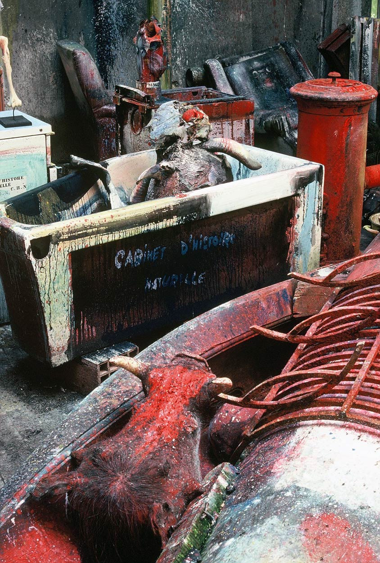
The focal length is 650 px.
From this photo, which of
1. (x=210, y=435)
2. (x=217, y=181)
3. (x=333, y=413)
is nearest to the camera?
(x=333, y=413)

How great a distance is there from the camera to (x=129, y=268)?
3559mm

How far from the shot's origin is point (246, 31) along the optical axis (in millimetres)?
7543

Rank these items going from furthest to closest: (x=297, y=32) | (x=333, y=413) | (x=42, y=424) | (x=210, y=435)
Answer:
(x=297, y=32), (x=42, y=424), (x=210, y=435), (x=333, y=413)

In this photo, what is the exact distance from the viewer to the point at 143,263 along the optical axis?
11.8 feet

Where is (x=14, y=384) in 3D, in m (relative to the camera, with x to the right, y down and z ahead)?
(-0.98, 0.58, 3.68)

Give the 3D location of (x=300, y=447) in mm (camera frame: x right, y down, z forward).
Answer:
(286, 426, 1685)

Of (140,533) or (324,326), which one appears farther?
(324,326)

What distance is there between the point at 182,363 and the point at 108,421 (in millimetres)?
324

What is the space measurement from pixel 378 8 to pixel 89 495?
26.5 ft

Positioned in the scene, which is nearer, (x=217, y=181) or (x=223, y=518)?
(x=223, y=518)

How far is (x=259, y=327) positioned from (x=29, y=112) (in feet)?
15.7

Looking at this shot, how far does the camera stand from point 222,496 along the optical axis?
1706mm

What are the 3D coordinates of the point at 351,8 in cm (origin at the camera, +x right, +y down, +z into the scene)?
(193, -327, 783)

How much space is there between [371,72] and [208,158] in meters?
3.32

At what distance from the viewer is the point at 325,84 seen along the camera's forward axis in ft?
15.3

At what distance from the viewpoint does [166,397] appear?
2033mm

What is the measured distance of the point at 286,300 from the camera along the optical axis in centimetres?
310

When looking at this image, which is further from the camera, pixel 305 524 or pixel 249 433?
pixel 249 433

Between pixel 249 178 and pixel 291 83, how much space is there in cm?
397

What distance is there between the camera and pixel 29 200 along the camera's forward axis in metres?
3.68

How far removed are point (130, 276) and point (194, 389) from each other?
62.4 inches

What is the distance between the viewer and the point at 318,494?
152 centimetres
